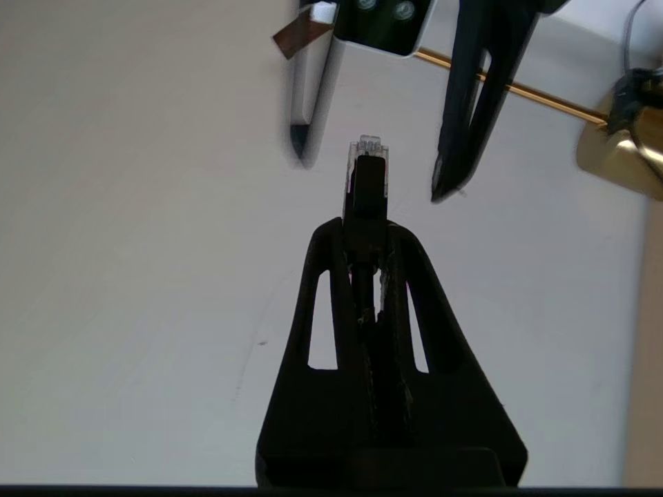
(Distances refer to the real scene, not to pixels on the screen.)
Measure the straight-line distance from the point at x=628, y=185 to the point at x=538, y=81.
7.4 inches
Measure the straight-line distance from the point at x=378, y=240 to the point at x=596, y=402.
18.1 inches
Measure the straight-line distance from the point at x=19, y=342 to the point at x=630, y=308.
25.2 inches
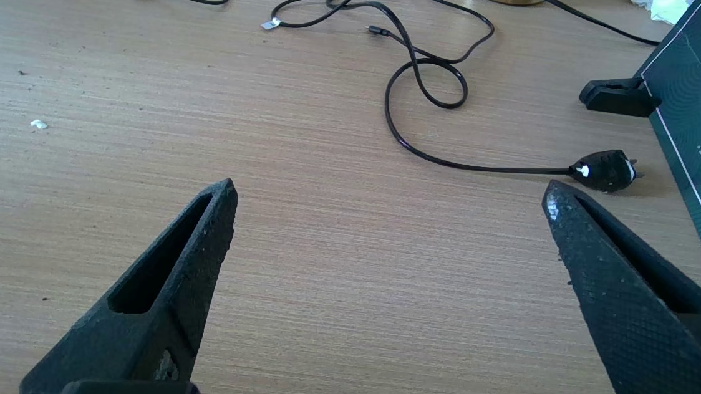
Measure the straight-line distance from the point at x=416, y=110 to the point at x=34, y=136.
11.6 inches
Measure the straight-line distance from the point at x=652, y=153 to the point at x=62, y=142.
18.3 inches
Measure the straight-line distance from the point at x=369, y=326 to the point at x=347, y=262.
1.7 inches
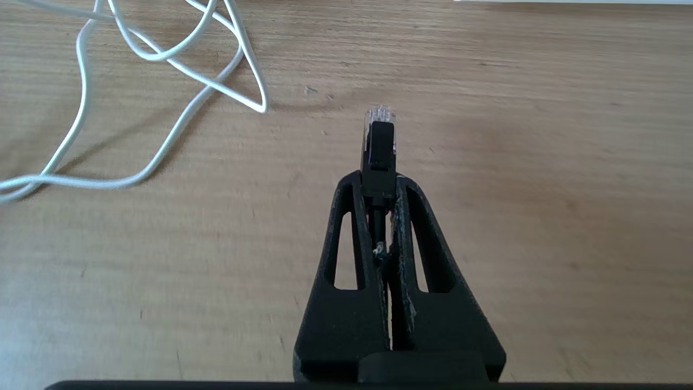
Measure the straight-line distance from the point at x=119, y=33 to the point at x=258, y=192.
4.6 inches
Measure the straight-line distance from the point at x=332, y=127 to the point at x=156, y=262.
3.9 inches
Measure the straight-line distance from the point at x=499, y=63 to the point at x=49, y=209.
8.8 inches
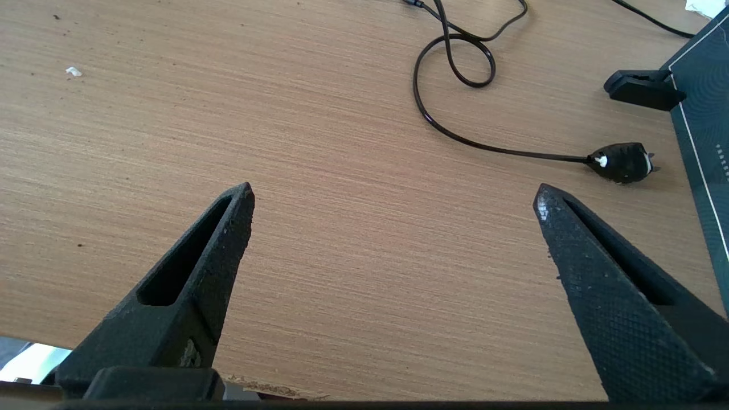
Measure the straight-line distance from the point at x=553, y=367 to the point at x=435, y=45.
10.8 inches
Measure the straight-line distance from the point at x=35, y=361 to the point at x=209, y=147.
6.1 inches
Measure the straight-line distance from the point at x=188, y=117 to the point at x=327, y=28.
5.8 inches
